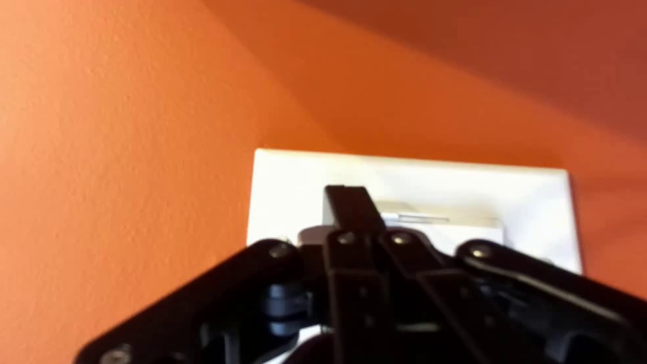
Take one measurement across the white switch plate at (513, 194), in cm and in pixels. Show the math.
Physical size ~ 12.2 cm
Edges: (251, 193), (575, 221)
Size in the image = sqrt((575 - 251)**2 + (221 - 193)**2) = 325 px
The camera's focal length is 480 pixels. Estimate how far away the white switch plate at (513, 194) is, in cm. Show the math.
Distance from the camera = focal length * physical size / size in the image = 480 * 12.2 / 325 = 18.0 cm
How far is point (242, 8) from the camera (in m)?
0.22
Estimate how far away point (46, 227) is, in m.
0.19
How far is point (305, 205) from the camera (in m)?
0.19
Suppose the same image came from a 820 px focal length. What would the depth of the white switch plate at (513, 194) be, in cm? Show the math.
Distance from the camera = focal length * physical size / size in the image = 820 * 12.2 / 325 = 30.8 cm
